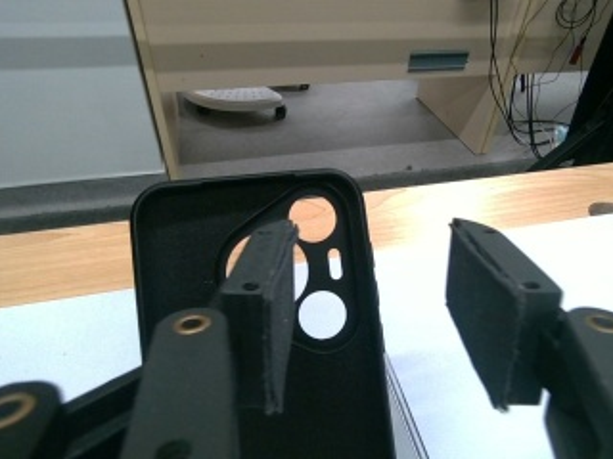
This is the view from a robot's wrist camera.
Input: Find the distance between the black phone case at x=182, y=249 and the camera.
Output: Estimated at 15 centimetres.
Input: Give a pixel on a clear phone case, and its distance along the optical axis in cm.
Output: The camera can't see the clear phone case from here.
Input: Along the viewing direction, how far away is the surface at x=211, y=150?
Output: That's 163 centimetres.
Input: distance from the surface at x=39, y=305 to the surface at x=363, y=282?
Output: Best guess: 22 centimetres.
